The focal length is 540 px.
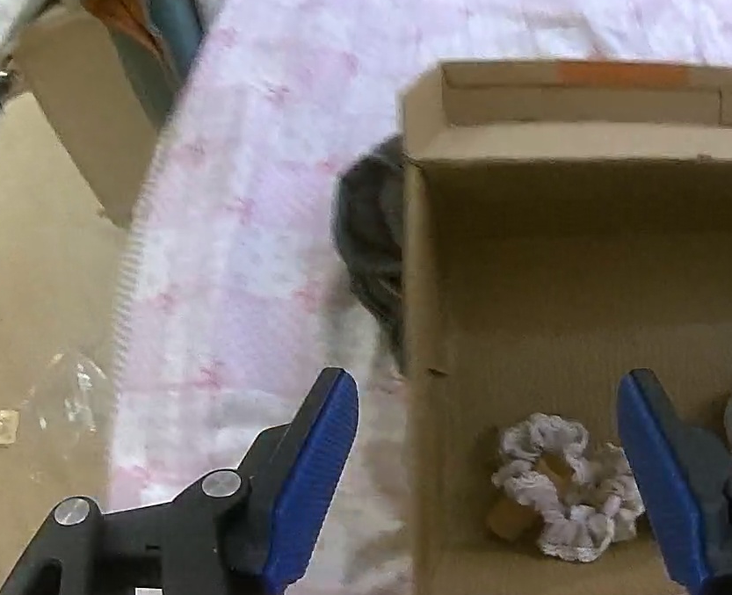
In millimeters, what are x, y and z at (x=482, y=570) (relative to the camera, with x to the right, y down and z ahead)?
(47, 128, 225)

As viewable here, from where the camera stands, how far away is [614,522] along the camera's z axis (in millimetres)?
228

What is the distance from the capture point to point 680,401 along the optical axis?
263 mm

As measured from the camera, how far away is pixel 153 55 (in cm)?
45.7

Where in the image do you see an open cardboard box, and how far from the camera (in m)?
[678,253], 0.278 m

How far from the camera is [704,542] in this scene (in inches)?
2.41

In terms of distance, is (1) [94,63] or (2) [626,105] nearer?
(2) [626,105]

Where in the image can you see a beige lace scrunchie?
(568, 486)

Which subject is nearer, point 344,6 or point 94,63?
point 344,6

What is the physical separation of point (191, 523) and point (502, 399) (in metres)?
0.238

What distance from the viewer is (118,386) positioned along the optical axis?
1.270 ft

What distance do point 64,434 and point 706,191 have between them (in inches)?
43.99

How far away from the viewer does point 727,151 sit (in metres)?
0.191

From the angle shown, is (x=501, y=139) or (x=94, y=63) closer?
(x=501, y=139)

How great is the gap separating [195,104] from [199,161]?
0.202 feet

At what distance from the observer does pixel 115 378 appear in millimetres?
392

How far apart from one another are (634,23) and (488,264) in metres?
0.365

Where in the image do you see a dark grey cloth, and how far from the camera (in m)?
(371,244), 0.351 m

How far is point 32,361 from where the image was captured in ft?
3.471

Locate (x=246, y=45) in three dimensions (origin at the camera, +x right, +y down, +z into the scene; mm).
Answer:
(-125, -235, 475)
